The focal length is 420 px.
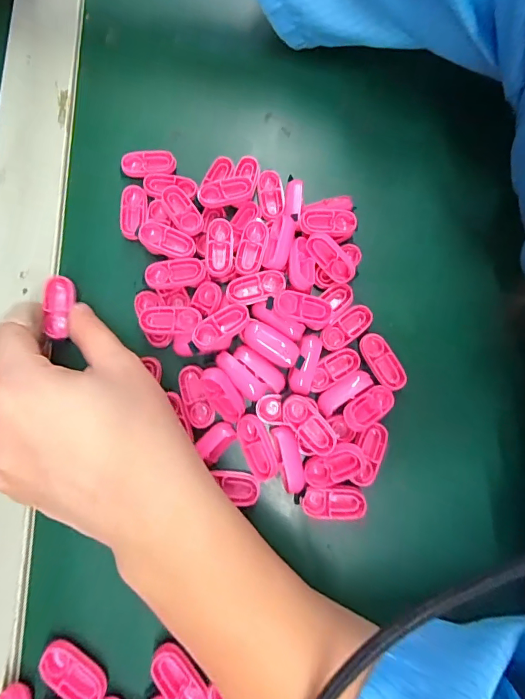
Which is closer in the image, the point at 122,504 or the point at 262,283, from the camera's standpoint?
the point at 122,504

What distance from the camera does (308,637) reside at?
0.18 m

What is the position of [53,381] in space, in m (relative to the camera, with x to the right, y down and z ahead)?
(-0.085, 0.010, 0.176)

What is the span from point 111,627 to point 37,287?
7.45 inches

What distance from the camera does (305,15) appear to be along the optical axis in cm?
23.1

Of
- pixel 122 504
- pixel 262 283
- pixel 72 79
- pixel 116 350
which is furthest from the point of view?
pixel 72 79

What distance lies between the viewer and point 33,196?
26.2 centimetres

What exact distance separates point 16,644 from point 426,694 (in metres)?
0.19

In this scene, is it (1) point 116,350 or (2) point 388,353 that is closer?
(1) point 116,350

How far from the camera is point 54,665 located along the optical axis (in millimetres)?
233

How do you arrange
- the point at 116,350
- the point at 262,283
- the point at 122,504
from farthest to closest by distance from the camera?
the point at 262,283, the point at 116,350, the point at 122,504

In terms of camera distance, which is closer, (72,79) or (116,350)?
(116,350)

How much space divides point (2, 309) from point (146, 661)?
204 mm

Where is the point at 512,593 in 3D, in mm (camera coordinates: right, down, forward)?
(125, 117, 241)

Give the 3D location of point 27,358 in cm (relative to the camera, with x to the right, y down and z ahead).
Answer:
(-10.0, 0.1, 18.3)

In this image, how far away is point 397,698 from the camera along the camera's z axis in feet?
0.60

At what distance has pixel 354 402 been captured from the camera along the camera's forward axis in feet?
0.79

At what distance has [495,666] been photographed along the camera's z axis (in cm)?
19.0

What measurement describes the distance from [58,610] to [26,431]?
4.83 inches

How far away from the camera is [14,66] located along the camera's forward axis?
26.8 centimetres

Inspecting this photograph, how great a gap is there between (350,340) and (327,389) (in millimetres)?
32

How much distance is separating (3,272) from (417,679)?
285mm

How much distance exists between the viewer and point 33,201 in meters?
0.26
